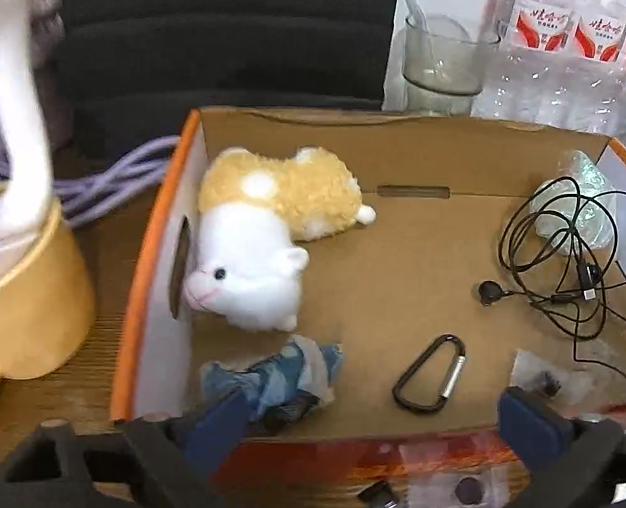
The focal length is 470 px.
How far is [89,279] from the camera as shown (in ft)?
0.89

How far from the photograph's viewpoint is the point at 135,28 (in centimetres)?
30.2

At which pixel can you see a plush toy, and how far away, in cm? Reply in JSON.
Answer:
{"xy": [264, 228], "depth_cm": 25.7}

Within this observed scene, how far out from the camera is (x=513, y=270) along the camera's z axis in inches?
11.45

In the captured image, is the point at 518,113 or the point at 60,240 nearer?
the point at 60,240

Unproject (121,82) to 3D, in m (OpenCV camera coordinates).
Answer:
(-0.153, -0.134, 0.332)

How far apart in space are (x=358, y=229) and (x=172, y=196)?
5.39 inches

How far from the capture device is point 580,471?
2.57 inches

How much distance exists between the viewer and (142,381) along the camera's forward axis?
0.17 meters

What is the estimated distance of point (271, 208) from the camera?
0.883 feet

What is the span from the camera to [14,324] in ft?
0.67

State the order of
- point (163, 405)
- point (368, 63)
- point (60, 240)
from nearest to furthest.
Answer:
point (163, 405) → point (60, 240) → point (368, 63)

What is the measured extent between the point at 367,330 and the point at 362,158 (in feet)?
0.44

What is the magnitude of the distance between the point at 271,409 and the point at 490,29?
37.6 centimetres

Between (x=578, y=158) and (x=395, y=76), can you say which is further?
(x=395, y=76)

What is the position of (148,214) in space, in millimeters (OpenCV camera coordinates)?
(-122, -30, 332)

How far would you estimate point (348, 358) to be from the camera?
25.3cm

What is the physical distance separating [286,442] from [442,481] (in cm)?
9.6

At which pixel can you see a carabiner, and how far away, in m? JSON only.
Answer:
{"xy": [431, 374], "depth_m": 0.246}

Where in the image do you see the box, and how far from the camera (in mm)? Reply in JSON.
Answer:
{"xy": [155, 260], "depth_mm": 212}
